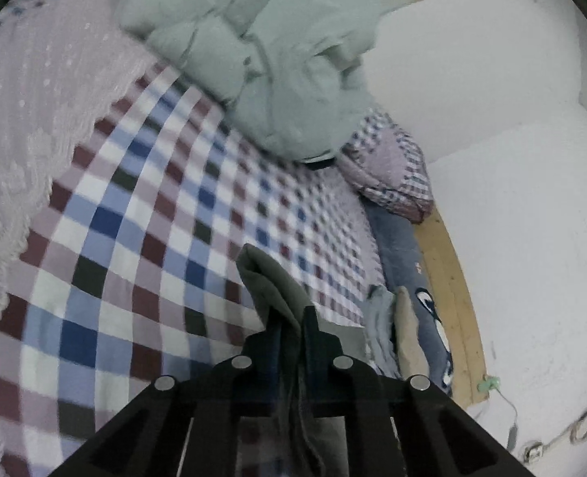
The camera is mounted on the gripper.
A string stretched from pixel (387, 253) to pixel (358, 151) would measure 49.9 cm.
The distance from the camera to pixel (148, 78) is 23.2 cm.
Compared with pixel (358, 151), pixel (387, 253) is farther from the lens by 27.9 cm.
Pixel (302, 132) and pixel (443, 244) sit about 119.1 cm from each other.
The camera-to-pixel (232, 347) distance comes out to 20.9 cm.
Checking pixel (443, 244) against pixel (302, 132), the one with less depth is pixel (302, 132).
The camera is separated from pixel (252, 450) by 15.7 cm.
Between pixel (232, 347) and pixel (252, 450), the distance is 10.1 cm.
